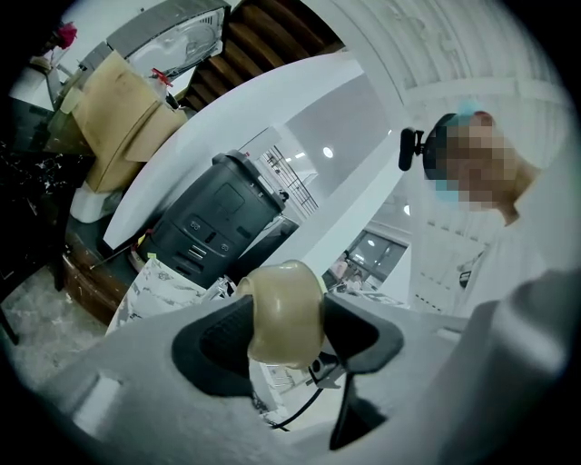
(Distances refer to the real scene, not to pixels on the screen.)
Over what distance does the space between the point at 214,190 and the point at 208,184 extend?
0.167ft

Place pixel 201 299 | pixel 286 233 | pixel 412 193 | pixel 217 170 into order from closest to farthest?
pixel 201 299 → pixel 217 170 → pixel 286 233 → pixel 412 193

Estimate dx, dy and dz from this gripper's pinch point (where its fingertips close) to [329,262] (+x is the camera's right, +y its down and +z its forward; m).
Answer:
(0.213, 0.127, 0.646)

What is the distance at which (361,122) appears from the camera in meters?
3.415

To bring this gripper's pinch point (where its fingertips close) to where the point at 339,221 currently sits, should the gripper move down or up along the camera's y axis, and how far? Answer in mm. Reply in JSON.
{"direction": "up", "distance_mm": 103}

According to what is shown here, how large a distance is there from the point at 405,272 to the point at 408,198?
4424 millimetres

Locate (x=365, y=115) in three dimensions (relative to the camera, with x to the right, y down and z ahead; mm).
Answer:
(2296, -3525, 3158)

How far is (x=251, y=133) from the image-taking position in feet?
4.378

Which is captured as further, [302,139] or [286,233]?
[302,139]

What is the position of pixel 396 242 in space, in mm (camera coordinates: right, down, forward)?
(4785, 525, 5299)

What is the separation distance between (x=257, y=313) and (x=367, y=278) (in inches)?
265.78

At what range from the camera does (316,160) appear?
17.764 feet

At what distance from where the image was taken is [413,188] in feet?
4.197

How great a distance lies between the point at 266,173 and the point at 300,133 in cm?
218.8

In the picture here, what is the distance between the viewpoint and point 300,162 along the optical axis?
5618 mm

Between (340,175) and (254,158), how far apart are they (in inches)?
183.28

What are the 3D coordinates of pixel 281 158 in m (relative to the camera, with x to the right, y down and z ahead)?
(-0.372, -3.118, 5.516)

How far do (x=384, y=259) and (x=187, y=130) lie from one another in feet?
23.495

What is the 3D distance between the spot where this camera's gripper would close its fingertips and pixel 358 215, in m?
0.756

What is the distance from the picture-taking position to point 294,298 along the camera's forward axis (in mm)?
100

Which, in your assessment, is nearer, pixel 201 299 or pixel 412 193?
pixel 201 299

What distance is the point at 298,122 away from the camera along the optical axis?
4.574 m

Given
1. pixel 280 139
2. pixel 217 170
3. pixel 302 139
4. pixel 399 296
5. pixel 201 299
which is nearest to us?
pixel 201 299

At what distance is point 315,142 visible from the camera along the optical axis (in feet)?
16.244

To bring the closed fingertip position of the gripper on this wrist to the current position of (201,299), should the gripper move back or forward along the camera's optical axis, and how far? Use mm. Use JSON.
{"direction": "forward", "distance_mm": 281}

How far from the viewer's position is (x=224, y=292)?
1.302ft

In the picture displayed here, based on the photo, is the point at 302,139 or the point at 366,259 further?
the point at 366,259
